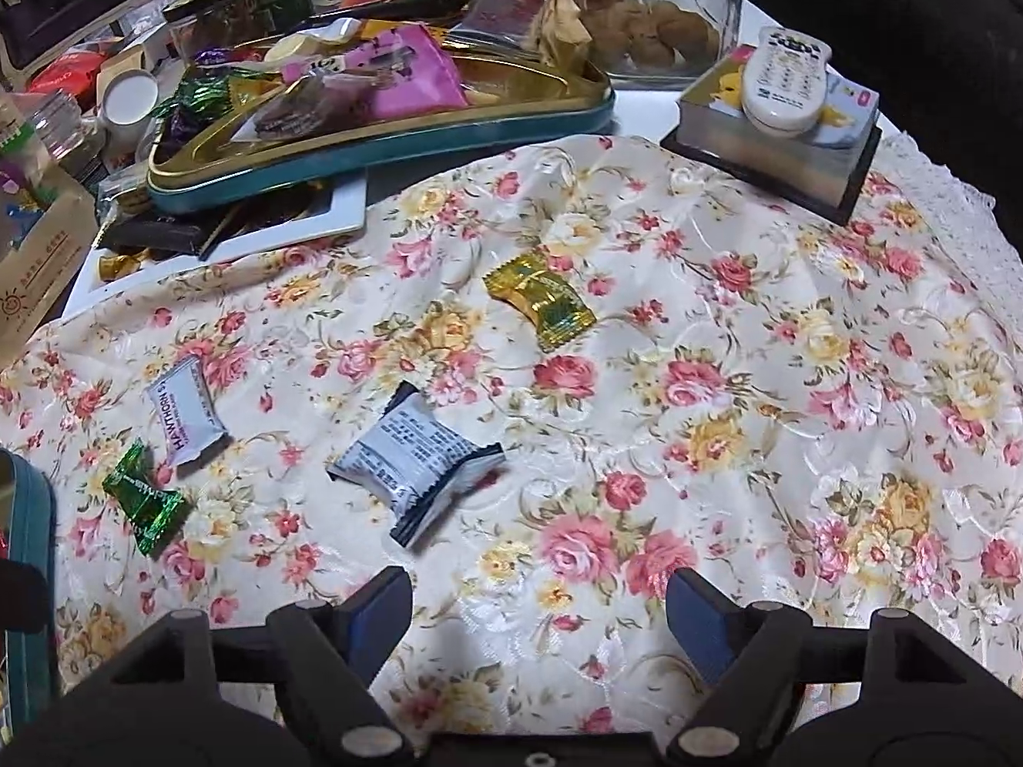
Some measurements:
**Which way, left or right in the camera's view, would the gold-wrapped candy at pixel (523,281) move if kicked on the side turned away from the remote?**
right

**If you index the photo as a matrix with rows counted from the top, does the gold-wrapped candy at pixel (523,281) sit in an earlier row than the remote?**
no

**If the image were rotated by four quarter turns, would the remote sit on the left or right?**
right

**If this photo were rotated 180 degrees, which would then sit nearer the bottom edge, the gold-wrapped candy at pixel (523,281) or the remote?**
the remote

